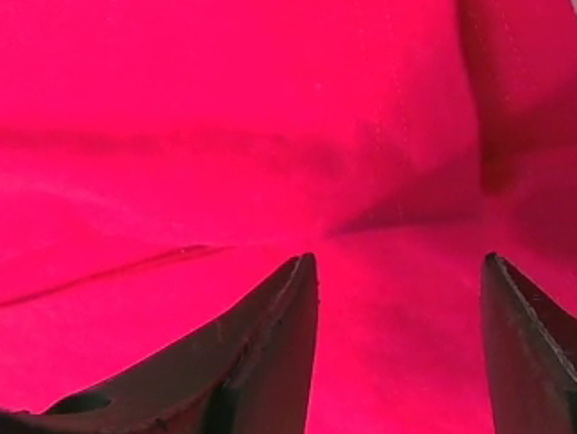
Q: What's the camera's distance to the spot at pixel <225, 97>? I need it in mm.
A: 176
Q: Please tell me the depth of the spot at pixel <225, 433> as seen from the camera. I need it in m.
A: 0.077
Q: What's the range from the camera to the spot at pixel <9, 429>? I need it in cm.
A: 4.3
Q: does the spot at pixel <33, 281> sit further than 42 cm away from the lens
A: No
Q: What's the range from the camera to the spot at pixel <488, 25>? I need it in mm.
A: 137
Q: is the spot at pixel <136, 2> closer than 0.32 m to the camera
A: Yes
